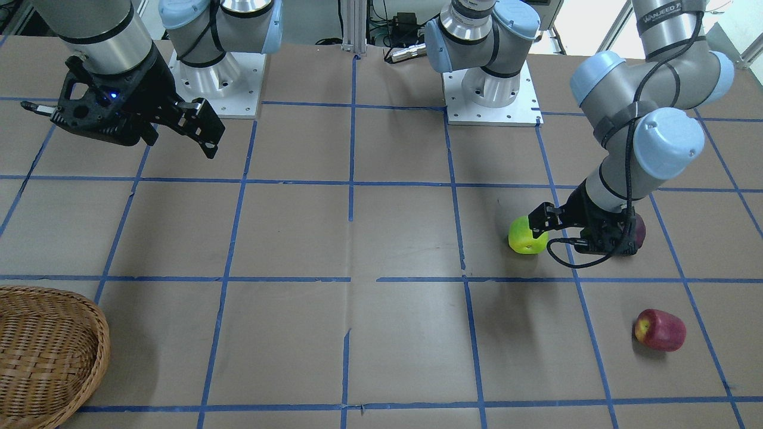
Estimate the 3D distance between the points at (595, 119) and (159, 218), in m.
0.855
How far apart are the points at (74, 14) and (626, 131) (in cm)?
60.5
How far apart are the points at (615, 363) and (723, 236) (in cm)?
43.0
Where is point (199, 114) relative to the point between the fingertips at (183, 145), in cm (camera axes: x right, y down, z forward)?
6.6, -2.0, -9.6
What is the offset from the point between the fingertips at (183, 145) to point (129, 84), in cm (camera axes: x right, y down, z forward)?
1.7, -3.7, -15.5
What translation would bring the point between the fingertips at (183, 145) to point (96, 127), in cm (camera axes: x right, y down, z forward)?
-0.1, 1.3, -17.9
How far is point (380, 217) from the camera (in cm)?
93.0
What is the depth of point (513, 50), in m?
0.960
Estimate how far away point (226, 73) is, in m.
1.044
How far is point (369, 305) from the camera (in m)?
0.827
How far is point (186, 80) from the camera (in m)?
1.044
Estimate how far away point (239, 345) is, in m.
0.775
